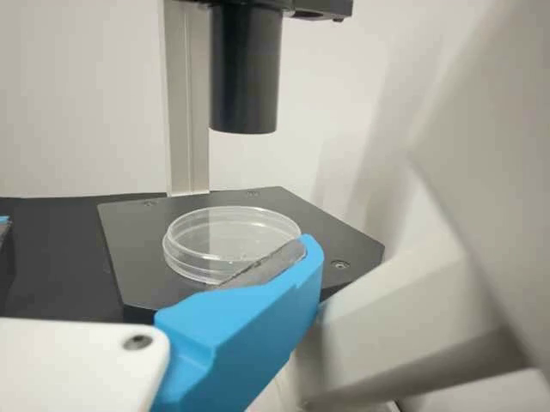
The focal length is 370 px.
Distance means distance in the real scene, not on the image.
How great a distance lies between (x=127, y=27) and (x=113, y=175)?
30.1cm

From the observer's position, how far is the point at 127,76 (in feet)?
2.44

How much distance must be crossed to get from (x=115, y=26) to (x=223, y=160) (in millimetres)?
332

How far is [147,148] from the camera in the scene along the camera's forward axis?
0.81m

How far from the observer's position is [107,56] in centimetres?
72.5

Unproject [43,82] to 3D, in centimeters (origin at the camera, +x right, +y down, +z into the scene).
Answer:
(-44.9, -23.7, 73.3)

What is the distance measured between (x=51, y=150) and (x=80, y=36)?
239 mm

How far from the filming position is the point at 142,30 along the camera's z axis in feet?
2.33

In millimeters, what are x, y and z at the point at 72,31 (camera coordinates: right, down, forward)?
(-377, -324, 703)

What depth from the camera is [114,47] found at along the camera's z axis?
72.1 cm

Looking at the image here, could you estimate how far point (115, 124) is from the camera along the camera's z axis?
2.552ft

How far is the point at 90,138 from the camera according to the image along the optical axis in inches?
30.90

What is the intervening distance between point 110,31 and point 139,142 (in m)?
0.21

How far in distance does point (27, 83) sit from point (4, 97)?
0.175 ft

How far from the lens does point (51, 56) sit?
0.72 m

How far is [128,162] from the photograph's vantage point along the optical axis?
814 mm

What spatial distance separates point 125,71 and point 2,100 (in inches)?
9.69

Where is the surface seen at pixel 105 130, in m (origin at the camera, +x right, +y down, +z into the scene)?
(-0.353, -0.156, 0.781)
